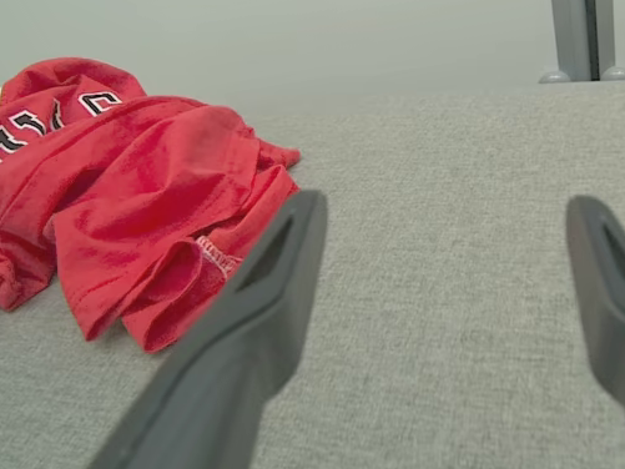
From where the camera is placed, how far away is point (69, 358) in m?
0.28

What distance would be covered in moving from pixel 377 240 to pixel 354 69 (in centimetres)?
52.1

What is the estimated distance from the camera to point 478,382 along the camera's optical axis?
199 mm

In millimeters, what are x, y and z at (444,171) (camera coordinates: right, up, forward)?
(68, 33, 309)

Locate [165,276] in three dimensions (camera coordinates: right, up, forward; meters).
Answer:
(-0.060, -0.016, 0.278)

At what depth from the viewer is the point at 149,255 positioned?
28.5 cm

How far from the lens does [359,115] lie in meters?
0.41

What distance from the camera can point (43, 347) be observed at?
0.973ft

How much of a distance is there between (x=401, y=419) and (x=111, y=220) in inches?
6.29

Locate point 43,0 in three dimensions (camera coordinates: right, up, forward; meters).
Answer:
(-0.369, 0.328, 0.915)

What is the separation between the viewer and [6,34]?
39.07 inches

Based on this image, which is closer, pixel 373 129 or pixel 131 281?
pixel 131 281

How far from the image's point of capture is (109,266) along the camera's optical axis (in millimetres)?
285

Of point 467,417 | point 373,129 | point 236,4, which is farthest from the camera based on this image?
point 236,4

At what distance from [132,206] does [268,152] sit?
0.09 metres

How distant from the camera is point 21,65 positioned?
1024mm

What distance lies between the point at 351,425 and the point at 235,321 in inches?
5.31

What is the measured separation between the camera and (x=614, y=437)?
16.8 cm

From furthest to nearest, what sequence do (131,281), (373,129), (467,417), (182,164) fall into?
(373,129)
(182,164)
(131,281)
(467,417)

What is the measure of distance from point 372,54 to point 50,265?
498 millimetres

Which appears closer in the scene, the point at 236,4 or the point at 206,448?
the point at 206,448

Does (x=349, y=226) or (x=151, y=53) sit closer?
(x=349, y=226)

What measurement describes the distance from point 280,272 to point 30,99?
1.258 feet
